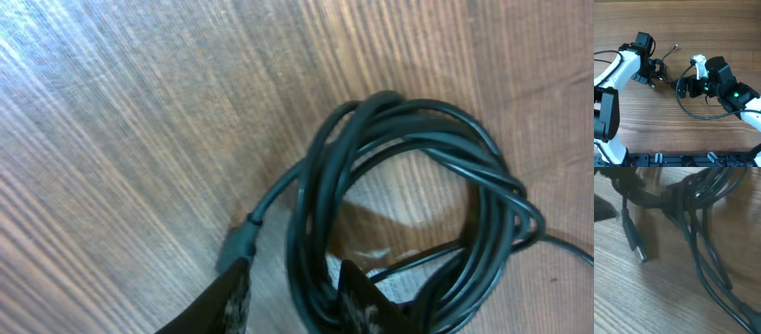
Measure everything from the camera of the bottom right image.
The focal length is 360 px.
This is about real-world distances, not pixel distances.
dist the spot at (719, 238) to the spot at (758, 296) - 51 millimetres
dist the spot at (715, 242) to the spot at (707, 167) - 61 millimetres
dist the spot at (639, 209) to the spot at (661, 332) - 109 millimetres
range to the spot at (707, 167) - 291 millimetres
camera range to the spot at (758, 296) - 256 millimetres
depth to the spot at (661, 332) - 279 millimetres
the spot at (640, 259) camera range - 301 millimetres
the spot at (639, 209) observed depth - 317 millimetres
